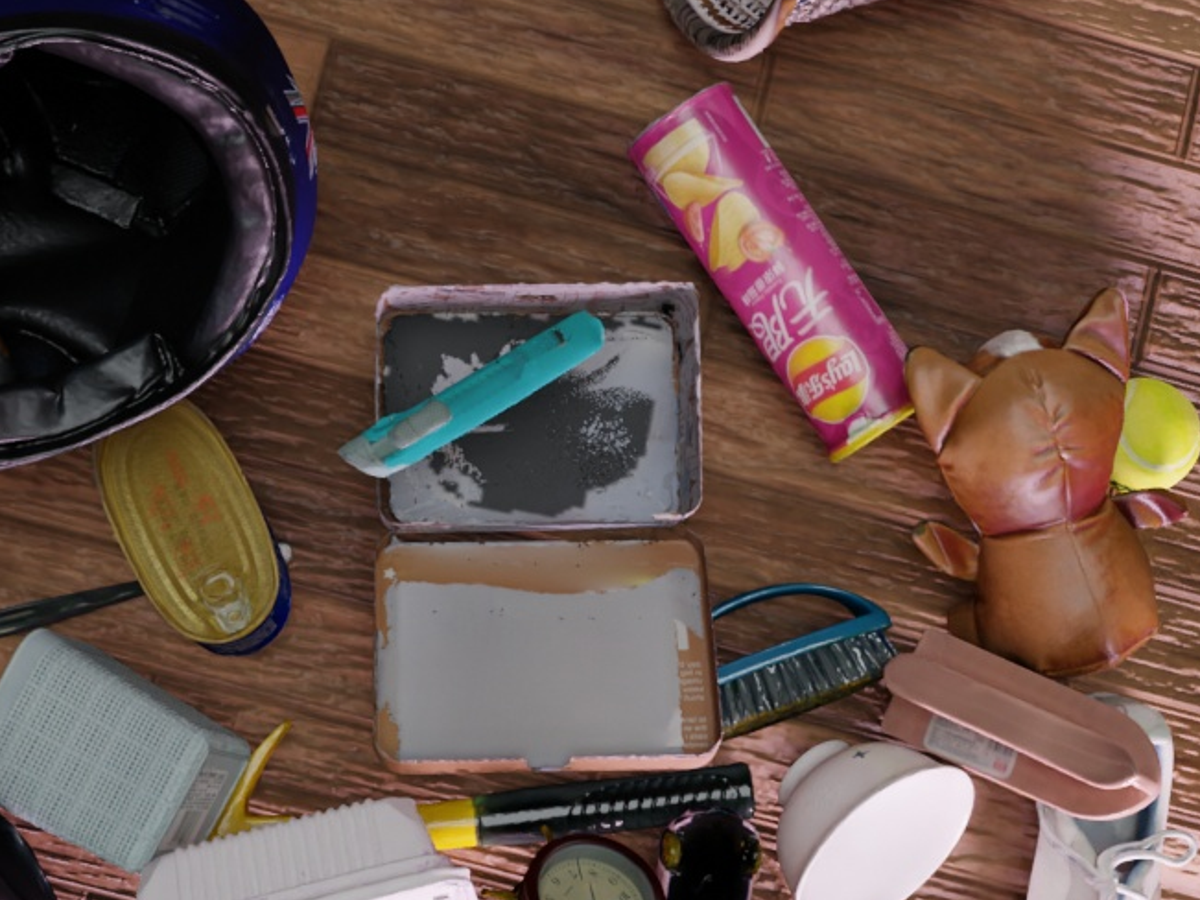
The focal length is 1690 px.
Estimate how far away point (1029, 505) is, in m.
0.838
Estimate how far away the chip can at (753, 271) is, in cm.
94.1
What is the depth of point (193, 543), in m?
0.878
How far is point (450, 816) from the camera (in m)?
0.904
